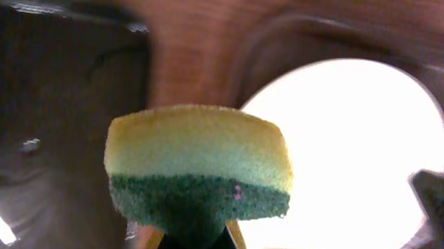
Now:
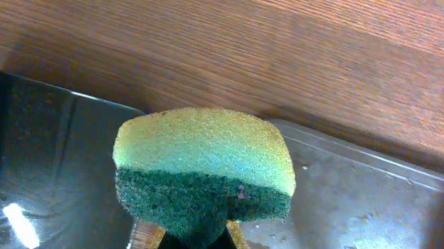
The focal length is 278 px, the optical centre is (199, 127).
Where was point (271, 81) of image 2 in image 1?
out of view
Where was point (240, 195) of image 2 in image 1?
moved
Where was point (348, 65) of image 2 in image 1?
out of view
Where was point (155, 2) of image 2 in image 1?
out of view
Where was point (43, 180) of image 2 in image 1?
[3, 139]
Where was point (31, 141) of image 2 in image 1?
out of view
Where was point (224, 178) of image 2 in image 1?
moved
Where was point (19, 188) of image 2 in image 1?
out of view
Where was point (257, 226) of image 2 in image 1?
hidden
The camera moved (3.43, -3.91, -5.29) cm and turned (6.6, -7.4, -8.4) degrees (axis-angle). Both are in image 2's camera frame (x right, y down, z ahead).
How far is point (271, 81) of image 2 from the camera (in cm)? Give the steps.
Same point in image 1: out of view, so can't triangulate
Estimated depth ≈ 24.7 cm
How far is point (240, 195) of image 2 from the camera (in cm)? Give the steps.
Same point in image 1: it moved, so can't triangulate
Estimated depth ≈ 7.0 cm
